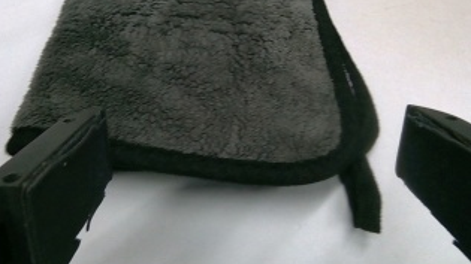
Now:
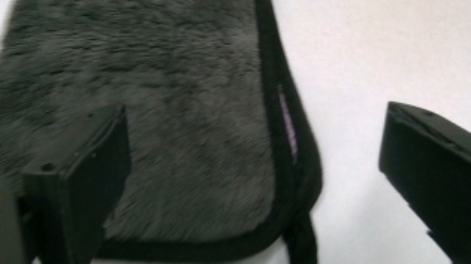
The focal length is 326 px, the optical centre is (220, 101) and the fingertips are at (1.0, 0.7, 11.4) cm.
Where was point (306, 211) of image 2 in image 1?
[364, 152]
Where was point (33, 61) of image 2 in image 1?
[107, 2]
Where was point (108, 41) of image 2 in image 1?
out of view
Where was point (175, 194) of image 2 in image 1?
[249, 122]
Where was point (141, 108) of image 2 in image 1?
[211, 49]
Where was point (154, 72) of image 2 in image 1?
[222, 21]
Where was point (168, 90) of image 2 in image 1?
[236, 36]
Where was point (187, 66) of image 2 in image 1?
[252, 19]
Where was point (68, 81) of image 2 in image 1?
[140, 22]
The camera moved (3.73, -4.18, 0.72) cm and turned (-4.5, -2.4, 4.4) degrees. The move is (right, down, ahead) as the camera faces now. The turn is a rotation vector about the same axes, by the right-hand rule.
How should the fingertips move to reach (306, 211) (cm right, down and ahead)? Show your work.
Same point in image 1: (364, 152)
Lens distortion: small
With the camera's turn undone = (364, 152) rotated by (4.5, 2.4, -4.4) degrees = (382, 115)
Parallax in y = 115 - 211 = -96 px
Pixels from centre = 115 - 101 = 14 px
Depth = (focal length × move down - pixels from centre × move ahead) / parallax = (326 × (-4.18) - 14 × 0.72) / (-96) = (-1362.68 - 10.08) / (-96) = -1372.76 / (-96) = 14.3 cm
Right of the camera = (x - centre x) × depth / focal length = (306 - 220) × 14.3 / 326 = 3.8 cm
Down from the camera = (y - centre y) × depth / focal length = (211 - 101) × 14.3 / 326 = 4.8 cm
Offset = (right, down, depth) - fingertips = (3.8, 4.8, 14.3) - (1.0, 0.7, 11.4) = (2.8, 4.1, 2.9) cm
Between the fingers? no
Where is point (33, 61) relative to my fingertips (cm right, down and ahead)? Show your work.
Same point in image 1: (107, 2)
Lens distortion: small
With the camera's turn undone = (107, 2) rotated by (4.5, 2.4, -4.4) degrees = (111, -16)
Parallax in x = 111 - 33 = 78 px
Pixels from centre = 111 - 220 = -109 px
Depth = (focal length × move right - pixels from centre × move ahead) / parallax = (326 × 3.73 - (-109) × 0.72) / 78 = (1215.98 - (-78.48)) / 78 = 1294.46 / 78 = 16.6 cm
Right of the camera = (x - centre x) × depth / focal length = (33 - 220) × 16.6 / 326 = -9.5 cm
Down from the camera = (y - centre y) × depth / focal length = (61 - 101) × 16.6 / 326 = -2.0 cm
Offset = (right, down, depth) - fingertips = (-9.5, -2.0, 16.6) - (1.0, 0.7, 11.4) = (-10.5, -2.7, 5.2) cm
Between the fingers? no
